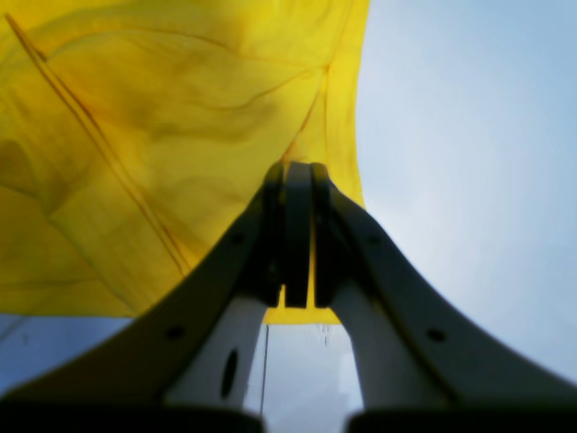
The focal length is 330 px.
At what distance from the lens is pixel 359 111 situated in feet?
0.560

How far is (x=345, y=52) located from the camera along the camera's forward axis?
0.148 meters

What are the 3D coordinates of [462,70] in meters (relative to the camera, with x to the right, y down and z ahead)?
(0.090, -0.076, 0.166)

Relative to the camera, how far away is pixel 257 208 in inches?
3.71

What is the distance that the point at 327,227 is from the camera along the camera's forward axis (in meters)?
0.090

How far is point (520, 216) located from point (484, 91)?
7.3 centimetres

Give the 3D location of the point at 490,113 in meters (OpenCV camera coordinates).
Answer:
(0.108, -0.055, 0.170)

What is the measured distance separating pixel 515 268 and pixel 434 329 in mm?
169

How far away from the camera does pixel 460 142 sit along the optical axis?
0.569 feet

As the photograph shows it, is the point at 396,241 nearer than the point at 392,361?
No

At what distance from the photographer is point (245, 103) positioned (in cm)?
14.9

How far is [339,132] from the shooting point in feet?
0.514

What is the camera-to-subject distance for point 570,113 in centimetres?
17.0

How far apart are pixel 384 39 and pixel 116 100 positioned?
0.432 feet

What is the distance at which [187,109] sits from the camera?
151 mm

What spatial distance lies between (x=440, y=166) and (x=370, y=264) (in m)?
0.128

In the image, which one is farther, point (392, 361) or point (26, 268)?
point (26, 268)

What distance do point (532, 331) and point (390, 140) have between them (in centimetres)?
14.9

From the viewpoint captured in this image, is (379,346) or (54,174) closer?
(379,346)

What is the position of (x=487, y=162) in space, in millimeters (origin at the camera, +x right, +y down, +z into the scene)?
(110, -30, 175)
